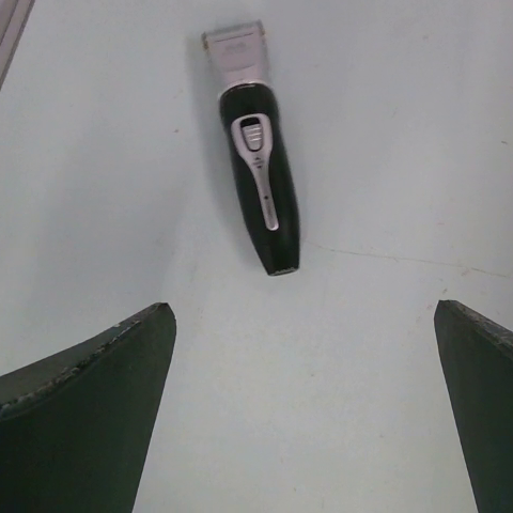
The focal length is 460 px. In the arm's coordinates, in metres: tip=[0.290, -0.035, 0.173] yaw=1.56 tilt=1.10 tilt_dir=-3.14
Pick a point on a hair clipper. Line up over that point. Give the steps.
Hair clipper: at (260, 176)
Where the gripper would land: (311, 340)
Gap right in the image ≈ -0.031 m
Gap up in the image ≈ 0.099 m
Image right, in the arm's axes = (cos(yaw), sin(yaw)) = (cos(1.56), sin(1.56)) = (0.011, 1.000)
Image up, in the arm's axes = (-sin(yaw), cos(yaw)) = (-1.000, 0.011)
Move = gap right × image right + gap up × image up = -0.031 × (0.011, 1.000) + 0.099 × (-1.000, 0.011) = (-0.099, -0.030) m
New position = tip + move = (0.290, -0.035) + (-0.099, -0.030) = (0.191, -0.065) m
Length of the move = √((-0.099)² + (-0.030)²) = 0.103 m
Lined up already (within 0.02 m)? 0.103 ≥ 0.02, so no
